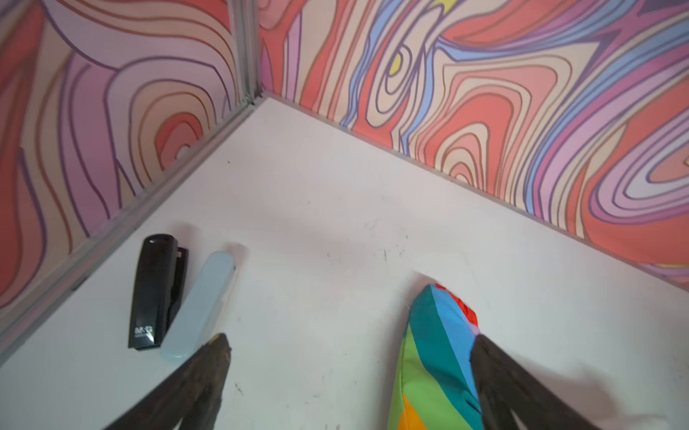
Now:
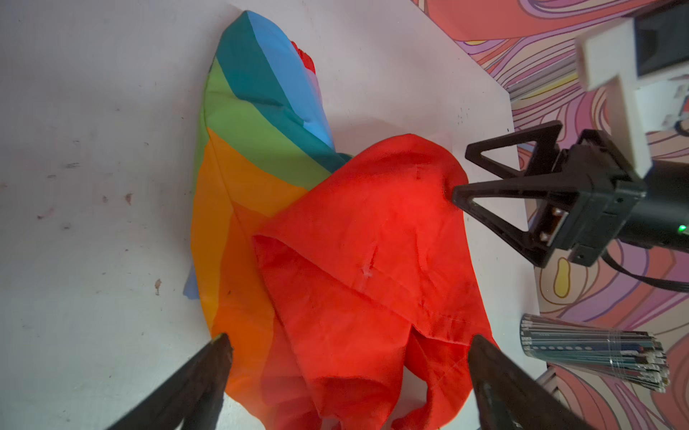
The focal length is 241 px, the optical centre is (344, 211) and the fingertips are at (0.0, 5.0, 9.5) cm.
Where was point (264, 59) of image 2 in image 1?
[444, 333]
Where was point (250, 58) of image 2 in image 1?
[433, 331]
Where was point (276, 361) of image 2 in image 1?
out of view
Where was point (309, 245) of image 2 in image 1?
out of view
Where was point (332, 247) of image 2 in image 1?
out of view
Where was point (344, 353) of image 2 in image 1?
out of view
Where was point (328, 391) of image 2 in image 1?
out of view
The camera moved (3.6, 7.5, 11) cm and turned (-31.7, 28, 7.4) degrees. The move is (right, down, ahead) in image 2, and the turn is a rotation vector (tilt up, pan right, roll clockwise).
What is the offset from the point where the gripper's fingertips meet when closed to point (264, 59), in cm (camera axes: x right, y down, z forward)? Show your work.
In image 1: (444, 333)
Lens distortion: small, but non-square pixels can throw off triangulation
Depth by eye ≈ 20.8 cm
Right of the camera ≈ -6.9 cm
Down from the camera ≈ -12.3 cm
From the fingertips = (right, down, depth) - fingertips = (-6.9, -12.3, 20.8) - (0.0, 5.0, 9.5) = (-6.9, -17.3, 11.3) cm
Between the fingers? no
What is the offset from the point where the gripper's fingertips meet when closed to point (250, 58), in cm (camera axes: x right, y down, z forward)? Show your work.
In image 1: (433, 331)
Lens distortion: small, but non-square pixels can throw off triangulation
Depth by eye ≈ 20.5 cm
Right of the camera ≈ -8.0 cm
Down from the camera ≈ -12.2 cm
From the fingertips = (right, down, depth) - fingertips = (-8.0, -12.2, 20.5) - (0.0, 5.0, 9.5) = (-8.0, -17.2, 11.0) cm
Between the fingers? no
